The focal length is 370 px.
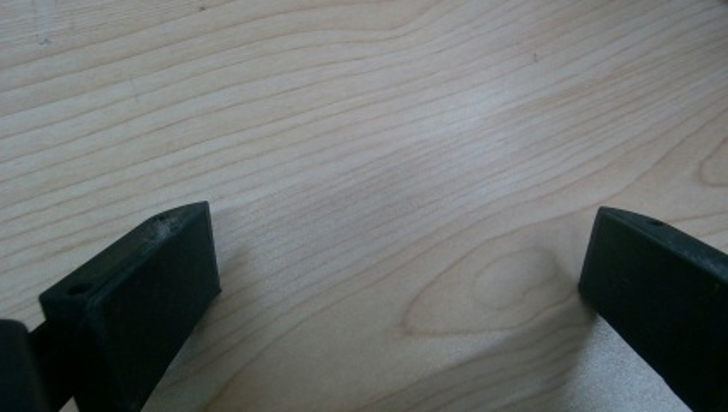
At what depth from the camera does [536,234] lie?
0.335ft

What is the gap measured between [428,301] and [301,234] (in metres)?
0.038

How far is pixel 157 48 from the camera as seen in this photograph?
0.131m

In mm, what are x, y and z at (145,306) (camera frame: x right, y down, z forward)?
(-37, 17, 63)

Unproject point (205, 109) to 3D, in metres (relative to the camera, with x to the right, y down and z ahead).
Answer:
(-0.051, -0.031, 0.120)

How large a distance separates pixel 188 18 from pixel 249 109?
0.051m

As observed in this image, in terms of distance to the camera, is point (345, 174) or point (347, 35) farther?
point (347, 35)

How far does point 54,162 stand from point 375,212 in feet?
0.321

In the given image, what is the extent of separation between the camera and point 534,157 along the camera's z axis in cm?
11.3

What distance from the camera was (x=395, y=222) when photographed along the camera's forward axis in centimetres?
10.4

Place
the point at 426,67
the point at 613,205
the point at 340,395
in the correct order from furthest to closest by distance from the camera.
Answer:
the point at 426,67
the point at 613,205
the point at 340,395

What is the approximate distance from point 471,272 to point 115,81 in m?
0.129

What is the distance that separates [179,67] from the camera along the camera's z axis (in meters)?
0.127

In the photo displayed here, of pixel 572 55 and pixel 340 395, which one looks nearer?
pixel 340 395

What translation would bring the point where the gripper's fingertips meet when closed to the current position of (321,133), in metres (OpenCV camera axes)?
(-0.023, -0.030, 0.003)

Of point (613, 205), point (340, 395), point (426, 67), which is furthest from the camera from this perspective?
point (426, 67)

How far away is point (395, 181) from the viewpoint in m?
0.109

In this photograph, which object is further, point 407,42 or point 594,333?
point 407,42

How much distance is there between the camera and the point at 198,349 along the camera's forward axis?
0.090 meters

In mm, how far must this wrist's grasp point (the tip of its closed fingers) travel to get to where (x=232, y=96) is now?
69

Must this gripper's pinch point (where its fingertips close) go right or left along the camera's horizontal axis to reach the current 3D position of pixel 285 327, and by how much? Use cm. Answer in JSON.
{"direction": "left", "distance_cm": 2.9}

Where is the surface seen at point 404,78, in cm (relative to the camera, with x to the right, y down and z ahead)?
(1.4, -4.3, 12.5)

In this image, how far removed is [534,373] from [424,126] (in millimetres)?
74

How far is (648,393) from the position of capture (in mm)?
86

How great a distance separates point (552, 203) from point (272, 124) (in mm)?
87

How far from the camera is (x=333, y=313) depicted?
0.093m

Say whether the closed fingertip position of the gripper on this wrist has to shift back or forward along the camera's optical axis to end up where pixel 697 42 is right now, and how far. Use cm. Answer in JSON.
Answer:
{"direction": "forward", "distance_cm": 2.0}
